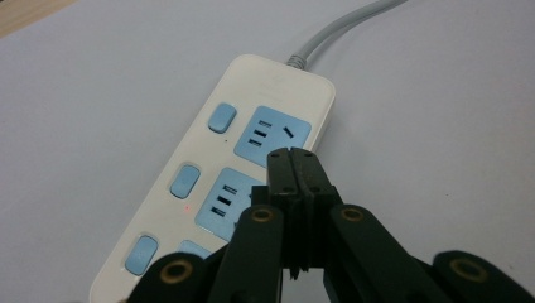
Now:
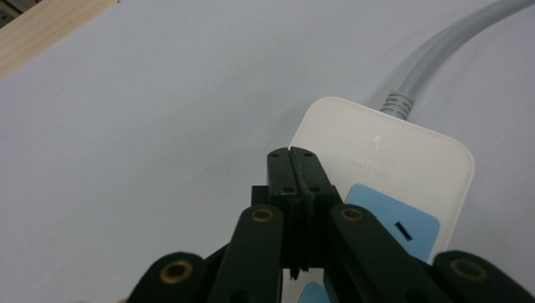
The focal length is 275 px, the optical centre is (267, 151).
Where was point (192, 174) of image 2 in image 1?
[147, 120]
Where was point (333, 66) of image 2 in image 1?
[259, 44]
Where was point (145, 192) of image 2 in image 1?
[107, 134]
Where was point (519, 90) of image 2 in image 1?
[380, 60]
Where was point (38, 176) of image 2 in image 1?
[8, 126]
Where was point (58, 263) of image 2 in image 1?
[25, 192]
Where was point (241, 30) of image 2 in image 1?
[192, 18]
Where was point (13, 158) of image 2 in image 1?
out of view
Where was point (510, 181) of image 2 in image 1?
[371, 116]
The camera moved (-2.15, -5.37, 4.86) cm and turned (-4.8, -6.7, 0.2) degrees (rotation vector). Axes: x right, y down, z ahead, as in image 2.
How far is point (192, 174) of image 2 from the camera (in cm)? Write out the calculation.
Match in image 1: (147, 120)
Lens distortion: small
Corrected for the turn = (147, 120) rotated by (4.8, 6.7, -0.2) degrees = (182, 99)
Shift in y = 99 - 174 = -75 px
Pixels from centre = 99 - 151 = -52 px
Depth = (focal length * move down - pixels from centre * move ahead) / shift = (275 * (-5.37) - (-52) * 4.86) / (-75) = (-1476.75 - (-252.72)) / (-75) = -1224.03 / (-75) = 16.3 cm
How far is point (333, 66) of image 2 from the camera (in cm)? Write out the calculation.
Match in image 1: (259, 44)
Lens distortion: small
Corrected for the turn = (259, 44) rotated by (4.8, 6.7, -0.2) degrees = (291, 16)
Shift in y = 16 - 66 = -50 px
Pixels from centre = 16 - 151 = -135 px
Depth = (focal length * move down - pixels from centre * move ahead) / shift = (275 * (-5.37) - (-135) * 4.86) / (-50) = (-1476.75 - (-656.1)) / (-50) = -820.65 / (-50) = 16.4 cm
